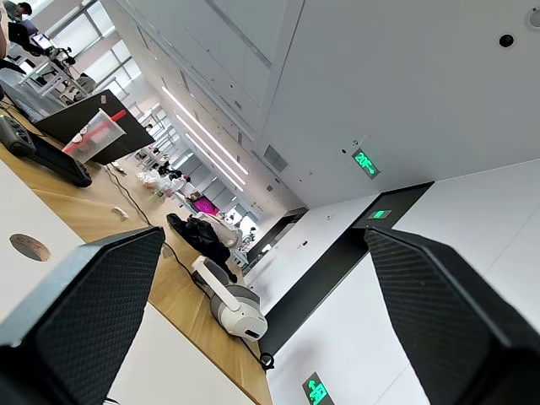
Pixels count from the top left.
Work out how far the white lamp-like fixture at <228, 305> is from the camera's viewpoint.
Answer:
610 mm
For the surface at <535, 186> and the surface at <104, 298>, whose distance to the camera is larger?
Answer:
the surface at <535, 186>
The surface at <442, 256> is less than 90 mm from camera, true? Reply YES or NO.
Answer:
YES
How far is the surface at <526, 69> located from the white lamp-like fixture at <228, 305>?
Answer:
1857 mm
